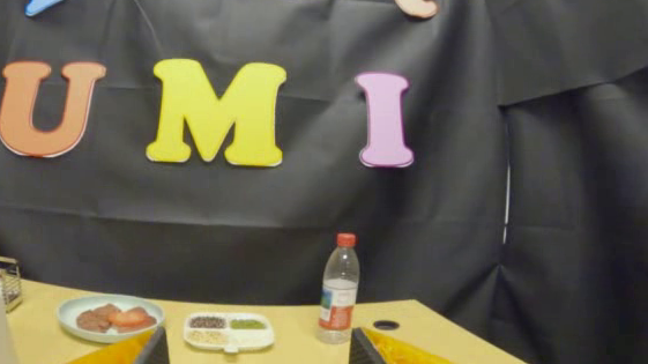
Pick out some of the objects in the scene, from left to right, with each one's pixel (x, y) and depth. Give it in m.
- yellow letter: [188, 97], 0.961 m
- white divided dish: [226, 339], 0.585 m
- plastic bottle: [342, 270], 0.600 m

